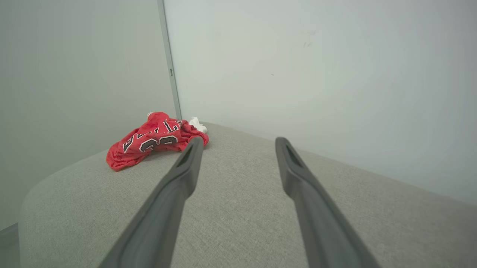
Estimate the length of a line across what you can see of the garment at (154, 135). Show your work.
True size ≈ 24.3 cm
Edge pixels: (109, 149), (199, 122)
Size in pixels = √((199 − 109)² + (149 − 122)²) = 94 px
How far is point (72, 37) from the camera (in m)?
0.634
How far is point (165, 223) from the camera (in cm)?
6.3
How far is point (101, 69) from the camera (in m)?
0.731
